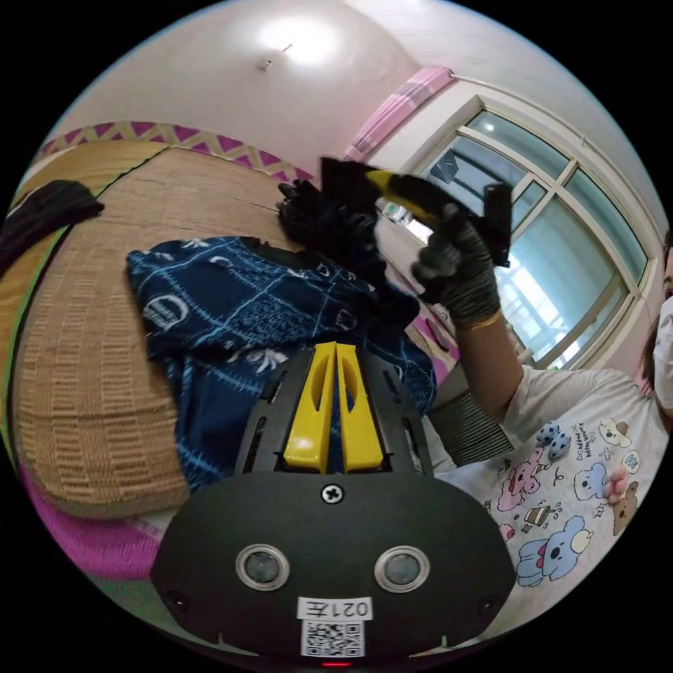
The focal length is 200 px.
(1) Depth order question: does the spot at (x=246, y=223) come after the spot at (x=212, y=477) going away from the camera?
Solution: Yes.
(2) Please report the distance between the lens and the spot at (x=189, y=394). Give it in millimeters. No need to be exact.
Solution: 154 mm.
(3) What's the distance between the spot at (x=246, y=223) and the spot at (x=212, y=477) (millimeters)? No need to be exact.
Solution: 624 mm.
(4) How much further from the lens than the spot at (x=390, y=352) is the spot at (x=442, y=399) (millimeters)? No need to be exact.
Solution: 862 mm.
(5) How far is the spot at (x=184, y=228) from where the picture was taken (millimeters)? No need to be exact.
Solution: 314 mm.
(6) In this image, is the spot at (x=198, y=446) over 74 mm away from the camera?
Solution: Yes.
